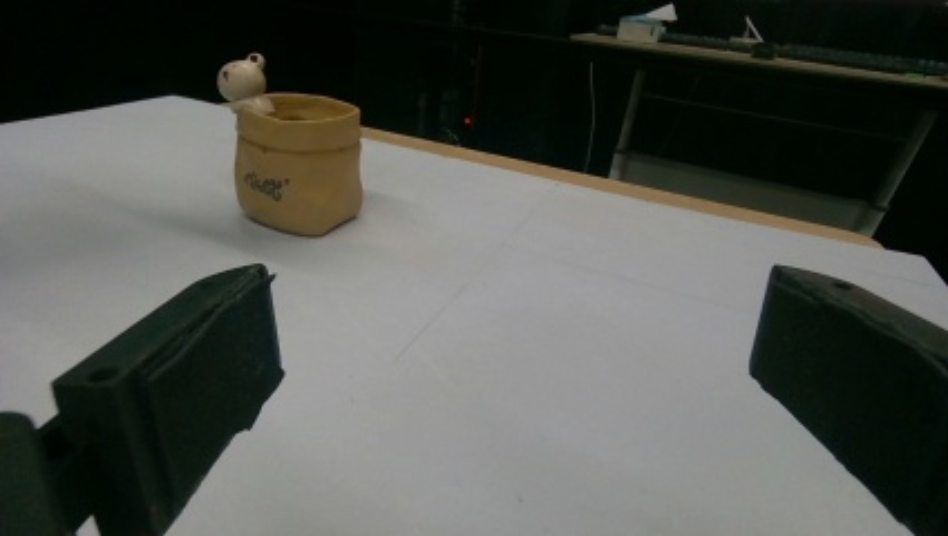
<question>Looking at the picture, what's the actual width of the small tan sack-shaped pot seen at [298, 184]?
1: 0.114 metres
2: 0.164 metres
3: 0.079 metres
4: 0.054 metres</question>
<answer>3</answer>
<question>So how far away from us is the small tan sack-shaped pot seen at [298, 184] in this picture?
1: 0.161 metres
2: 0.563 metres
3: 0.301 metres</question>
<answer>3</answer>
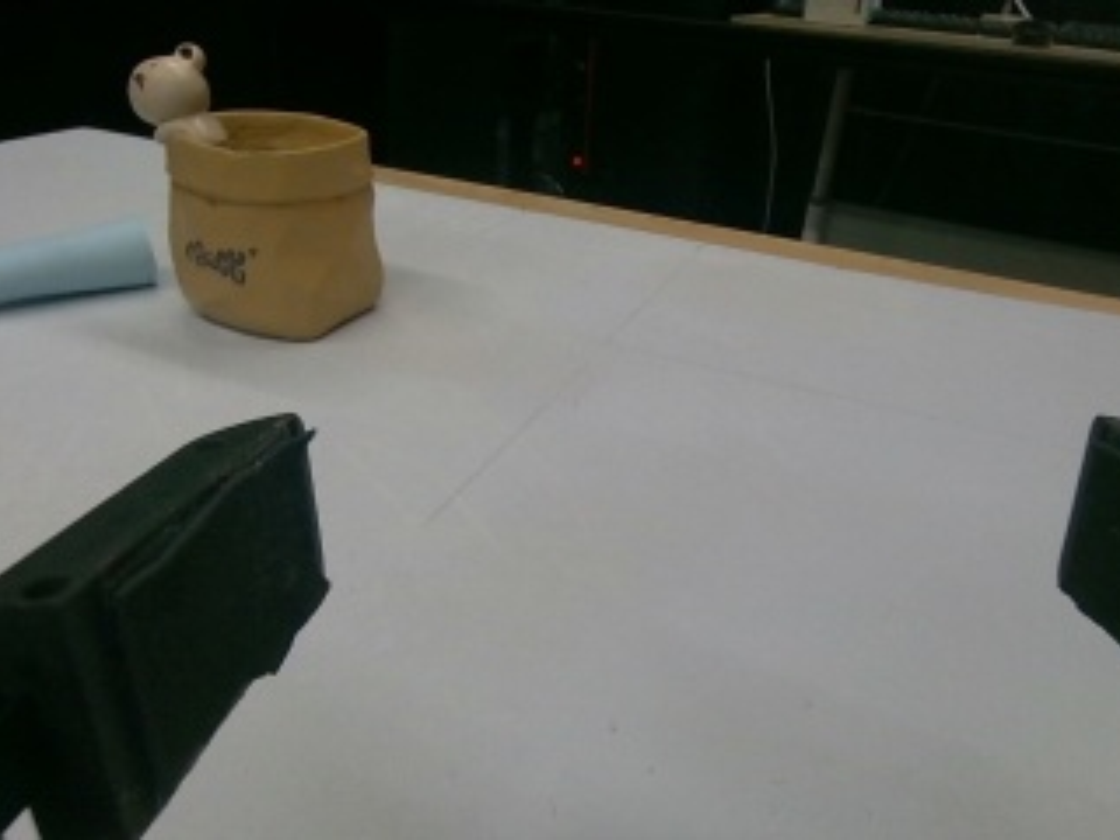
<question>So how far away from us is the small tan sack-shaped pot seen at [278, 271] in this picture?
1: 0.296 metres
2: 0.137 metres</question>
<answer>1</answer>
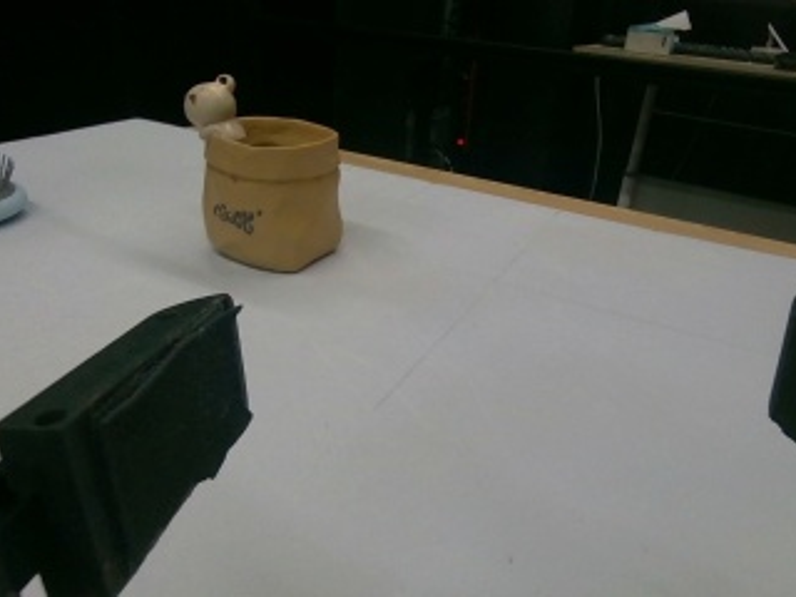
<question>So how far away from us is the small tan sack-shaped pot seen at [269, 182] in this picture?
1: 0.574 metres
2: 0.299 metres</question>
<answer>2</answer>
